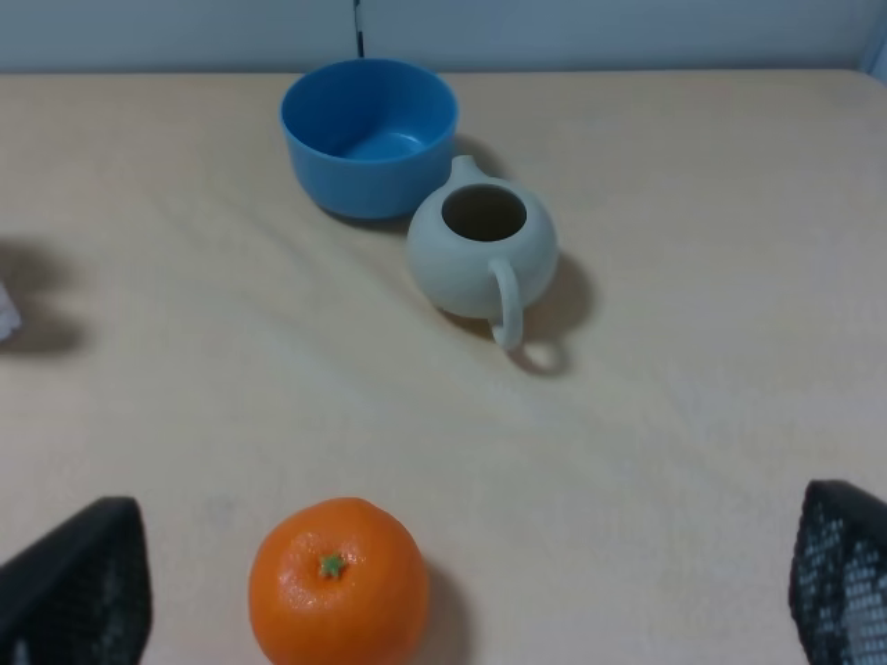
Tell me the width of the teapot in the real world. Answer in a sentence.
The true width of the teapot is 86 mm.
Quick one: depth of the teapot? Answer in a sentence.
The teapot appears at a camera distance of 457 mm.
